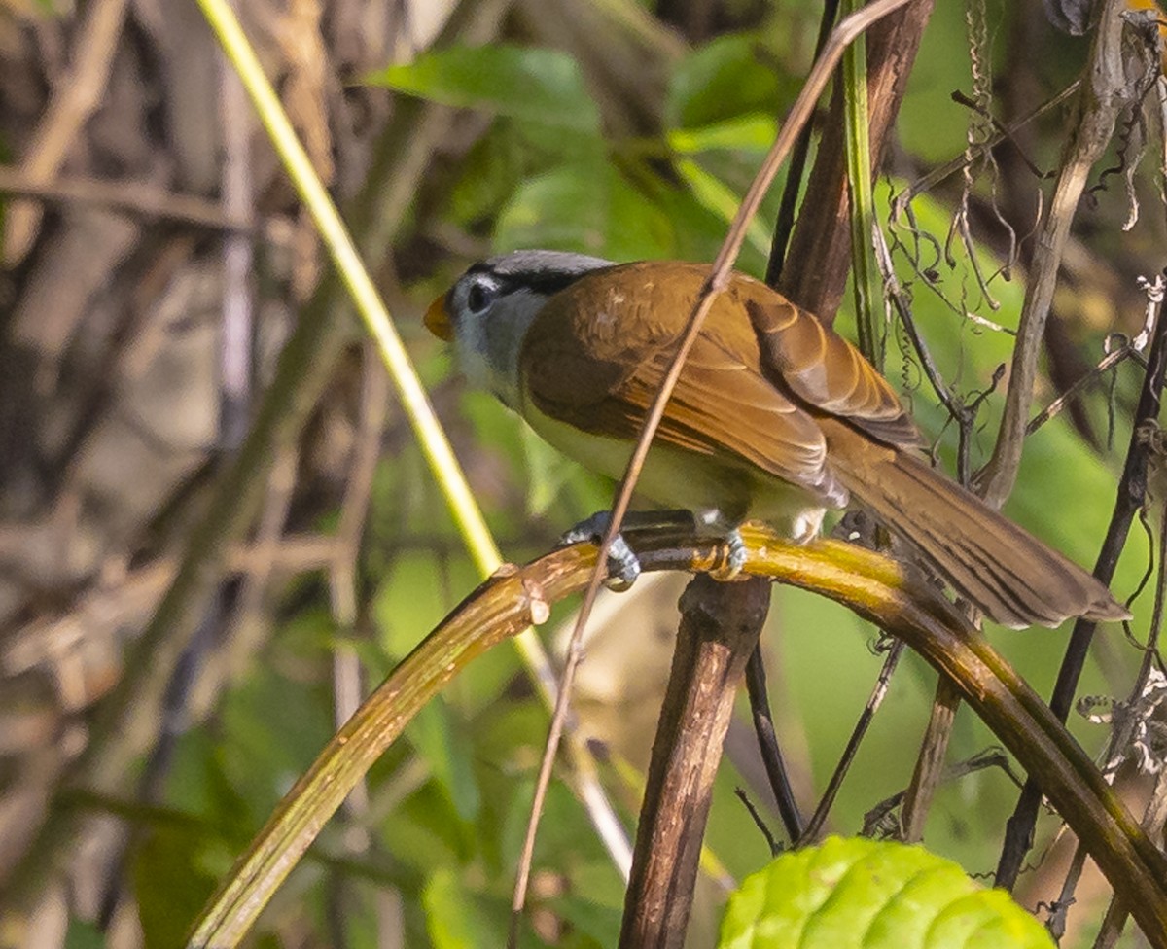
From the camera, how far is the bird, in inches? Answer in a sentence. The image puts the bird at a depth of 18.4 inches.
Which one is closer to the lens, the spot at pixel (1119, 751) or the spot at pixel (314, 333), in this image? Answer in a sentence. Of the spot at pixel (314, 333) and the spot at pixel (1119, 751), the one nearer the lens is the spot at pixel (1119, 751).
Check whether the distance from the camera to the spot at pixel (450, 311) exceeds 10 inches. Return a boolean. true
Check whether the distance from the camera to the spot at pixel (430, 737) is below 30 inches. Return a boolean. true
